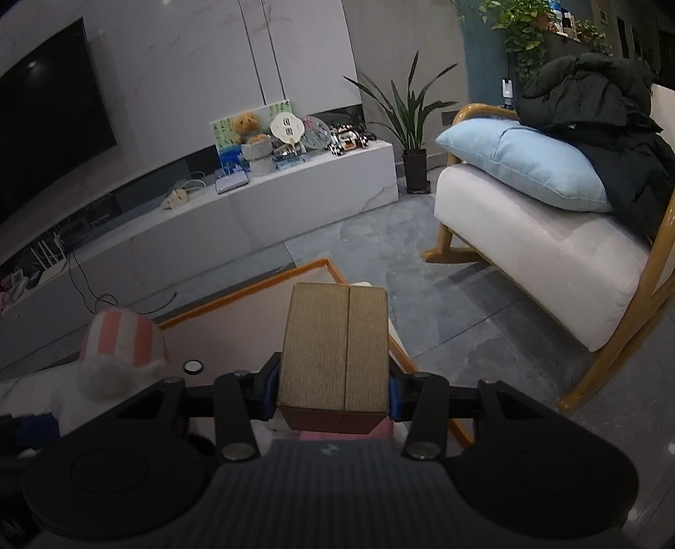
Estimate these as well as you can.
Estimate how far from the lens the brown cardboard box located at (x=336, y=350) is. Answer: 10.7 cm
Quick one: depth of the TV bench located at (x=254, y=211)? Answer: 128.4 cm
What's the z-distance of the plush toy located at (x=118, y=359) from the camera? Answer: 12.3 cm
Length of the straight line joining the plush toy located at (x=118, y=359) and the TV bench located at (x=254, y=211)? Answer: 123.2 cm
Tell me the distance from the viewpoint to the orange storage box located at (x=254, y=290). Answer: 29.6 cm
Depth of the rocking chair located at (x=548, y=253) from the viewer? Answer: 46.4 cm
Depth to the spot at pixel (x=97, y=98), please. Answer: 86.1 cm
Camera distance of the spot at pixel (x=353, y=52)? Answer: 123.7 cm
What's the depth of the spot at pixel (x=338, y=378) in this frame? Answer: 10.1 cm
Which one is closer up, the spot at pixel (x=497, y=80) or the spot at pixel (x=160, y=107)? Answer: the spot at pixel (x=160, y=107)
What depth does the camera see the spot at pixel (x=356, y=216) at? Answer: 145.7 cm
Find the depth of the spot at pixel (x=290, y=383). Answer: 10.0 cm
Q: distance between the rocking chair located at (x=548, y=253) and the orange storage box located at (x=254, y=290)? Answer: 49.3 cm
